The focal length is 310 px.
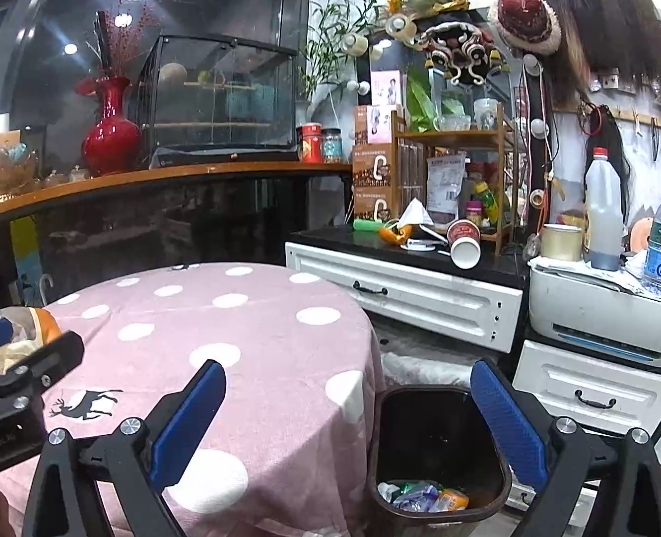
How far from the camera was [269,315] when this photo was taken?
1.635ft

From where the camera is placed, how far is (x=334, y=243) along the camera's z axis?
0.921 meters

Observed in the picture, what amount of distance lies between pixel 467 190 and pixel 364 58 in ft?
2.543

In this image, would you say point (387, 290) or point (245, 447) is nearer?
point (245, 447)

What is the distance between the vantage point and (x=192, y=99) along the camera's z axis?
0.882m

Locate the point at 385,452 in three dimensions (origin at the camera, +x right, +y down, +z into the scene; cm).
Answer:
(11.5, 40.4, 57.4)

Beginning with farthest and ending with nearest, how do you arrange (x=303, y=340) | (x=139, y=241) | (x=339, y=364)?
(x=139, y=241), (x=303, y=340), (x=339, y=364)

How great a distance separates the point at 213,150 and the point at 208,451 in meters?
0.937

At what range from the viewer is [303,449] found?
0.758 feet

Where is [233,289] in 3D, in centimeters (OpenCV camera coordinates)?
(-20.8, 4.3, 63.0)

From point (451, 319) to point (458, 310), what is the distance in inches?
1.25

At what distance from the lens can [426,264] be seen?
0.706 m

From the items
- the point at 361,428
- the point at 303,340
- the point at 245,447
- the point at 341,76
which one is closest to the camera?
the point at 245,447

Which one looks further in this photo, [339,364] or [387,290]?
[387,290]

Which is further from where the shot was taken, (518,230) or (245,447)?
(518,230)

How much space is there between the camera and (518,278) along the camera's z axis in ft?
1.788

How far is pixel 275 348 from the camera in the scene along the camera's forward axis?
39.5cm

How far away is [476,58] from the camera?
717mm

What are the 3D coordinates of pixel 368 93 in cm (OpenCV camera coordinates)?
(14.6, -72.7, 111.2)

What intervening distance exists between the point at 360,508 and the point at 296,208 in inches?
56.75

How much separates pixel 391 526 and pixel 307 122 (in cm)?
163.5

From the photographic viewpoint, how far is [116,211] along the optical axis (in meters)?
1.682

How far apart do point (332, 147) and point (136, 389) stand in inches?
44.26
